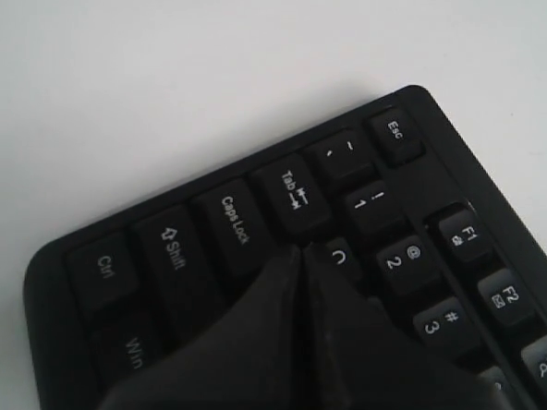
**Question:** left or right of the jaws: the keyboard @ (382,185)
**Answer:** That's right.

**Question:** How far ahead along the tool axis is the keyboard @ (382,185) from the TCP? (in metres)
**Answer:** 0.026 m along the approach axis.

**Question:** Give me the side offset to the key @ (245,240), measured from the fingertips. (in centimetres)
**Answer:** About 1.6 cm to the left.

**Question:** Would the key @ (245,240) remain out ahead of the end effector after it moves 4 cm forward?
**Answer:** no

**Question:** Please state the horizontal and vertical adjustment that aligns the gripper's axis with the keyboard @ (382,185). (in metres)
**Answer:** Shift 0.025 m to the right and 0.022 m up.

